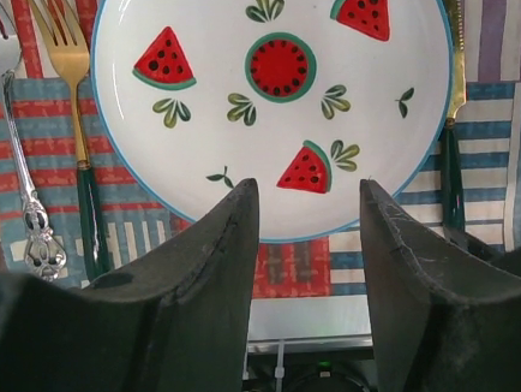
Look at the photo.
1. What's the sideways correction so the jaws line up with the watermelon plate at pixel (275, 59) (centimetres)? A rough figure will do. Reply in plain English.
Seen from the wrist camera, the watermelon plate at pixel (275, 59) is offset from the fingertips by 2 cm to the left.
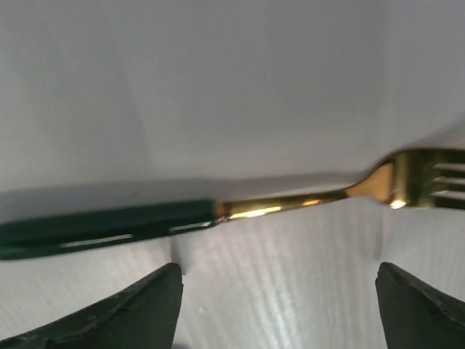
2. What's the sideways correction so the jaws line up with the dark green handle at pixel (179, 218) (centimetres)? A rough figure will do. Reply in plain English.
Seen from the wrist camera, the dark green handle at pixel (179, 218) is offset from the fingertips by 3 cm to the left.
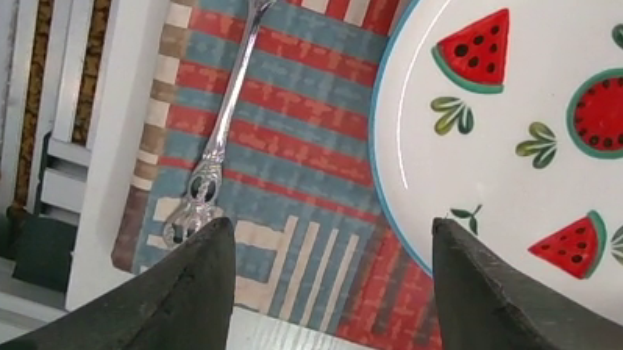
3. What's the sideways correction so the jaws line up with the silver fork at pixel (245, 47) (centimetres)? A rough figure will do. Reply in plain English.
Seen from the wrist camera, the silver fork at pixel (245, 47) is offset from the fingertips by 4 cm to the left.
